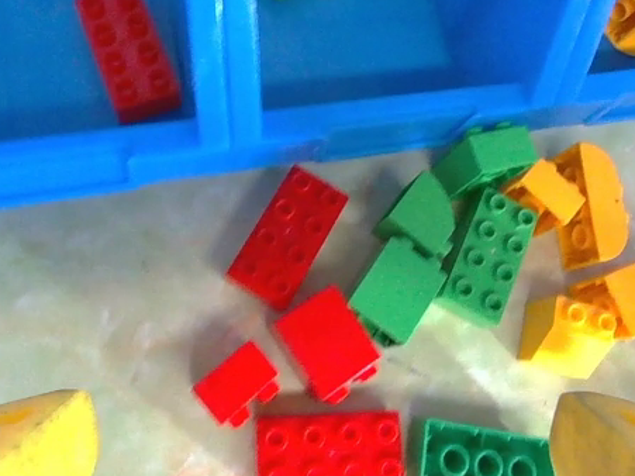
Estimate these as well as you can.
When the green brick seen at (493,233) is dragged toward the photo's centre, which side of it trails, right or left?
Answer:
right
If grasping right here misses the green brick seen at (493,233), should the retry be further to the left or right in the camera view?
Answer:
right
